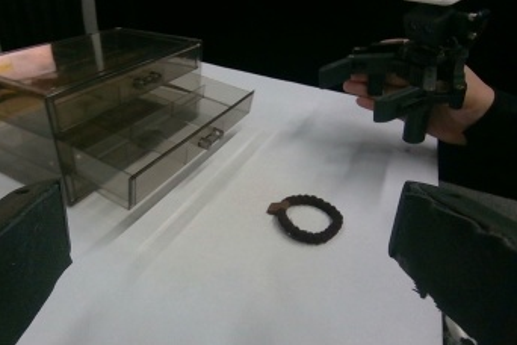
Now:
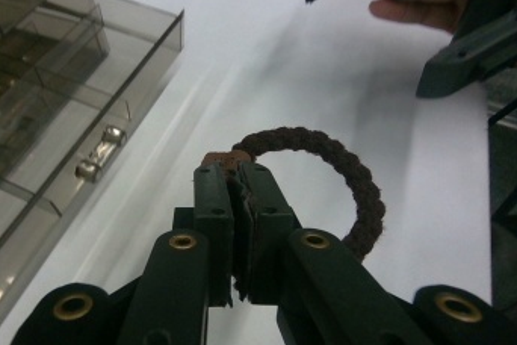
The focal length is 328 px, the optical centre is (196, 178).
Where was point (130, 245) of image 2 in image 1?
[214, 197]
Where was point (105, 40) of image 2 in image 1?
[199, 106]
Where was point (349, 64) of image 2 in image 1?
[347, 137]
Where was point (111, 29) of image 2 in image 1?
[206, 99]
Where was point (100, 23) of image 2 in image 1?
[201, 96]
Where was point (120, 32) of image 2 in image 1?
[212, 101]
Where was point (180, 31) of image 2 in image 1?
[250, 101]
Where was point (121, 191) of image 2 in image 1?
[208, 175]
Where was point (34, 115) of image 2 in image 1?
[161, 130]
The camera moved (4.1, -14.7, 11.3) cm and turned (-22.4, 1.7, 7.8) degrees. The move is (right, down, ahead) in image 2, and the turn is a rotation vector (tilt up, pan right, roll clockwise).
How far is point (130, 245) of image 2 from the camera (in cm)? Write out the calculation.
Match in image 1: (214, 197)
Lens distortion: small
With the camera's turn undone = (214, 197) rotated by (22.4, -1.7, -7.8) degrees = (198, 63)
Disparity in y = 63 - 245 = -182 px
Pixels from centre = 63 - 178 = -115 px
Depth = (focal length * move down - pixels from centre * move ahead) / disparity = (328 * (-14.7) - (-115) * 11.3) / (-182) = (-4821.6 - (-1299.5)) / (-182) = -3522.1 / (-182) = 19.4 cm
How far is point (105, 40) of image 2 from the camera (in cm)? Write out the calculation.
Match in image 1: (199, 106)
Lens distortion: small
With the camera's turn undone = (199, 106) rotated by (22.4, -1.7, -7.8) degrees = (167, -48)
Disparity in y = -48 - 40 = -88 px
Pixels from centre = -48 - 178 = -226 px
Depth = (focal length * move down - pixels from centre * move ahead) / disparity = (328 * (-14.7) - (-226) * 11.3) / (-88) = (-4821.6 - (-2553.8)) / (-88) = -2267.8 / (-88) = 25.8 cm
